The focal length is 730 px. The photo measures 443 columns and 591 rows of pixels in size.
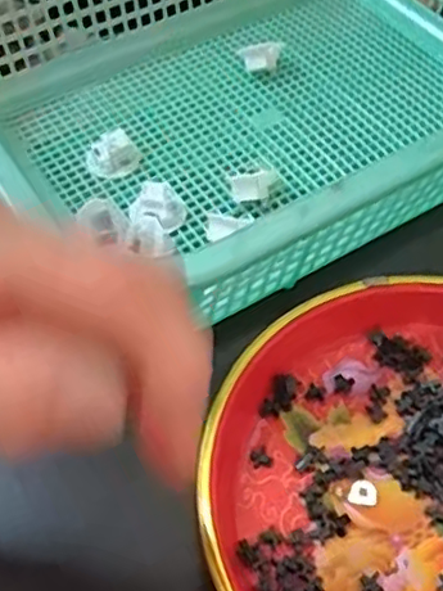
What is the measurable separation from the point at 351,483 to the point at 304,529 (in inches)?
1.22

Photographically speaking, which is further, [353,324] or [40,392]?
[353,324]

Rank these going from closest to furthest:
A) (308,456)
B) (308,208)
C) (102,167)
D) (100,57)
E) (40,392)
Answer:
(40,392) → (308,208) → (308,456) → (102,167) → (100,57)

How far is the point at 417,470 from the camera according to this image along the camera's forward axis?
0.334 meters

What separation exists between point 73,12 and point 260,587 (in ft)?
1.246

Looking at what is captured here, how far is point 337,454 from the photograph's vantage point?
33.9 cm

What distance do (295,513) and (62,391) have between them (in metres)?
0.202

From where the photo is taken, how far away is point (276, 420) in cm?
34.8

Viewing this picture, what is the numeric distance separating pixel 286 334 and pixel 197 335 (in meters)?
0.210

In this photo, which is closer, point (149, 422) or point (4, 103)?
point (149, 422)

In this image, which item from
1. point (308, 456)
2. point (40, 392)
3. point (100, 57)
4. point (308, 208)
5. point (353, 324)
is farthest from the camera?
point (100, 57)

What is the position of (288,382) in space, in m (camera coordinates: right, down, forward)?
(0.032, 0.043, 0.357)

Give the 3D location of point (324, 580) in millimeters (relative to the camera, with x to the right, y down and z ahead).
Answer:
(43, 121, 306)

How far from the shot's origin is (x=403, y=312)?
14.94 inches

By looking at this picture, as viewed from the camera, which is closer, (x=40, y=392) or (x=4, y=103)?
(x=40, y=392)

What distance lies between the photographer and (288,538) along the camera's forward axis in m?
0.315

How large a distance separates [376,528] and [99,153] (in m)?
0.267

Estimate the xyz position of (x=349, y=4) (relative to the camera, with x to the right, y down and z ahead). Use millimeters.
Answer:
(98, -222, 568)

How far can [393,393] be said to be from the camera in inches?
14.15

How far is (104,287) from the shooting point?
5.94 inches

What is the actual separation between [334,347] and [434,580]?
11.9cm

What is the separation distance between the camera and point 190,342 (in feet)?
0.494

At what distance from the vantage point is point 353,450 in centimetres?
34.0
